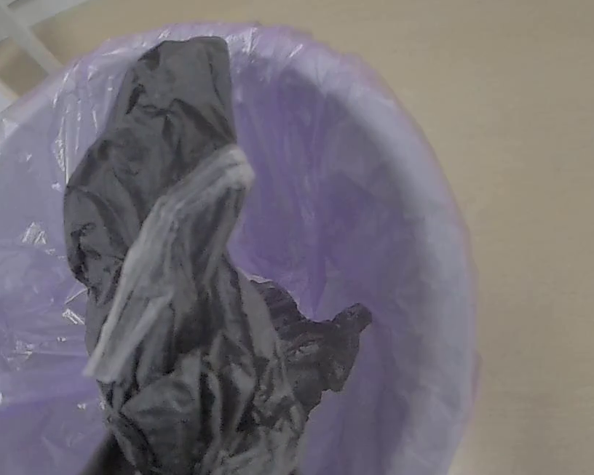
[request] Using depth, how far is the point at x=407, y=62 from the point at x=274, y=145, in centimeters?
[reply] 32.1 cm
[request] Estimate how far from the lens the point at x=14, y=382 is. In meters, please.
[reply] 0.152 m
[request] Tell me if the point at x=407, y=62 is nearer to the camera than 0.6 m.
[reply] Yep
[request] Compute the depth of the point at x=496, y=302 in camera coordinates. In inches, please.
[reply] 12.0 in
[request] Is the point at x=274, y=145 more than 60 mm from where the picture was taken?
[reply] Yep
